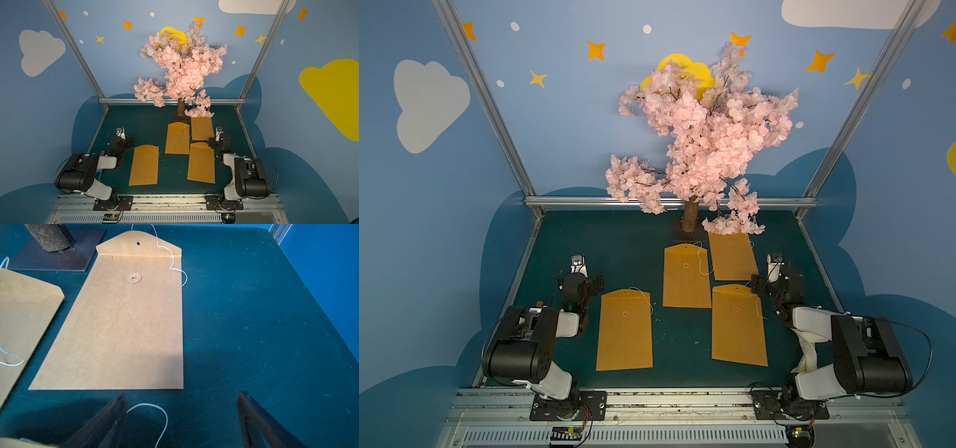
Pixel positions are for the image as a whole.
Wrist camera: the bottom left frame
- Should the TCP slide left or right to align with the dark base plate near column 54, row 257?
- Left.
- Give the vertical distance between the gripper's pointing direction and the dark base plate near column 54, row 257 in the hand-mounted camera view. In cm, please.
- Up: 9.5 cm.
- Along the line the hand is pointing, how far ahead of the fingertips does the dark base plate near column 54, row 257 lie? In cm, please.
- 21.6 cm.
